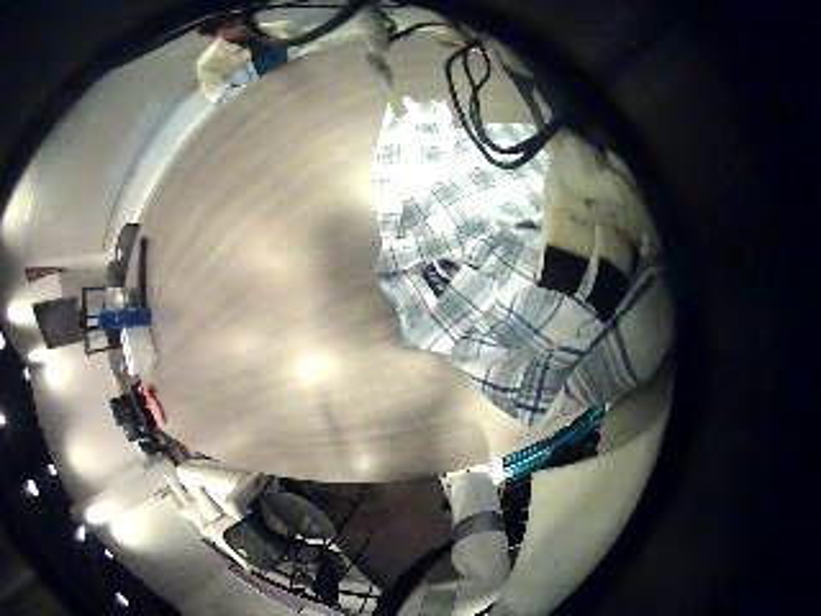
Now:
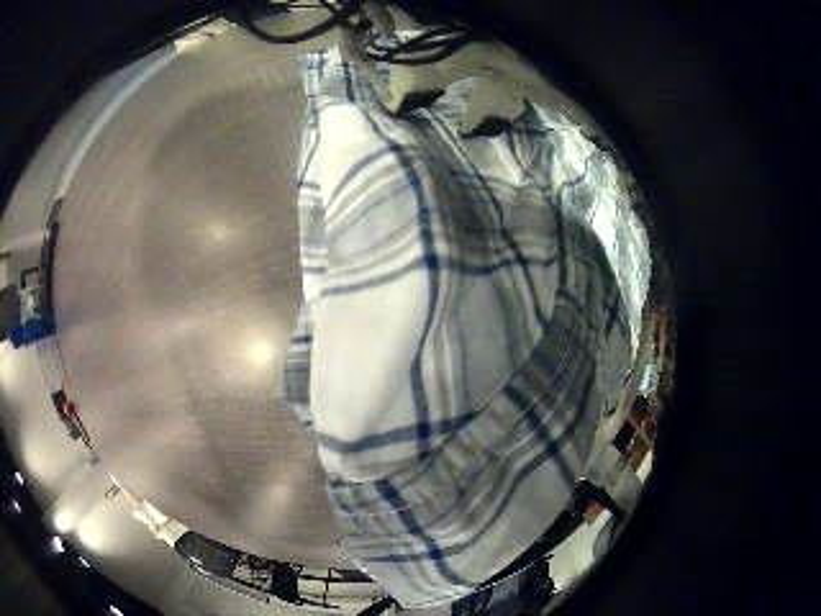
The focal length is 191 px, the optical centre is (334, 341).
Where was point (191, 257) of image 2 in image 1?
[335, 239]
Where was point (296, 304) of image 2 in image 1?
[380, 249]
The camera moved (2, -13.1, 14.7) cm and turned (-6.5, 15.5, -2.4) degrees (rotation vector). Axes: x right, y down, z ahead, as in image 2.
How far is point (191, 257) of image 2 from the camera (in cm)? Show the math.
Same point in image 1: (335, 239)
Lens distortion: too large to triangulate
Estimated depth ~ 8.3 cm
